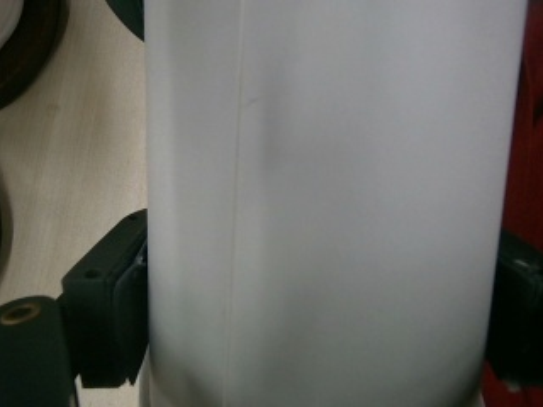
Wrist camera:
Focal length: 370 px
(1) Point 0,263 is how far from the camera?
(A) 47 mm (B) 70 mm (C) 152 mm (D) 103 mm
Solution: (C) 152 mm
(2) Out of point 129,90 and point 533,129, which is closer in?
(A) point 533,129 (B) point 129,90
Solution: (B) point 129,90
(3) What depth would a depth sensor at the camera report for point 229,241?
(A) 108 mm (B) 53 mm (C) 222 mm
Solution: (B) 53 mm
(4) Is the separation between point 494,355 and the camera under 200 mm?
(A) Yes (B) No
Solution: (A) Yes
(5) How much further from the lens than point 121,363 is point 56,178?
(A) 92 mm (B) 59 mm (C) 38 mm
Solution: (A) 92 mm
